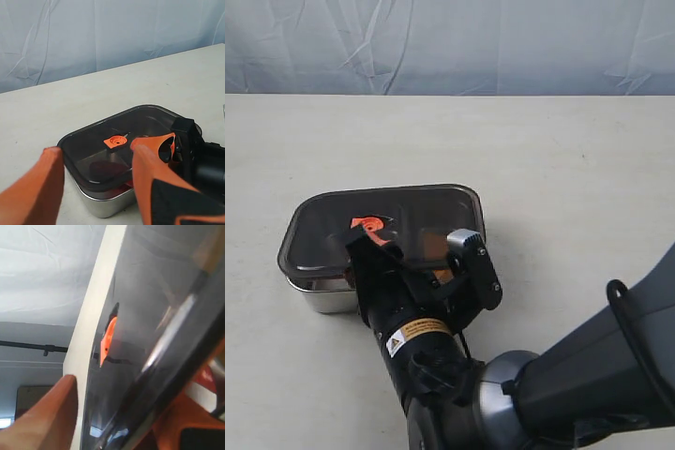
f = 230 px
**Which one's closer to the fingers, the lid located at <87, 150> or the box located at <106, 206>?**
The box

